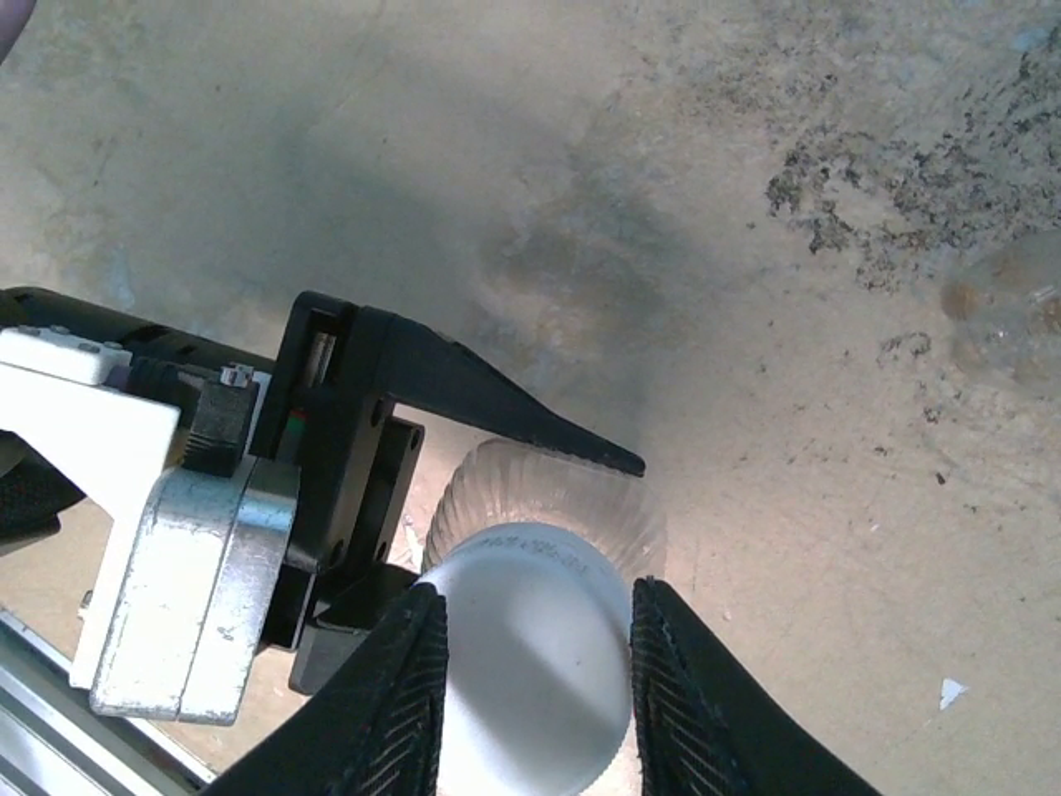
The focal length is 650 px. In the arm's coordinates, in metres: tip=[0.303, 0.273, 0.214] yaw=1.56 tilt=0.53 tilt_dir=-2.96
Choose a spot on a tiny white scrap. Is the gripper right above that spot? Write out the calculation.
Tiny white scrap: at (952, 689)
Where the gripper would land: (548, 596)
Gap right in the picture: about 0.154 m
Gap up in the picture: about -0.088 m
Picture right, in the arm's axes = (cos(yaw), sin(yaw)) = (cos(1.56), sin(1.56)) = (0.011, 1.000)
Picture up, in the arm's axes = (-sin(yaw), cos(yaw)) = (-1.000, 0.011)
Move = gap right * picture right + gap up * picture up = 0.154 * (0.011, 1.000) + (-0.088) * (-1.000, 0.011) = (0.090, 0.153) m
Goal = tip + move = (0.303, 0.273) + (0.090, 0.153) = (0.393, 0.426) m
Length of the move = sqrt(0.090^2 + 0.153^2) = 0.178 m
Lined up (within 0.02 m)? 0.178 >= 0.02, so no
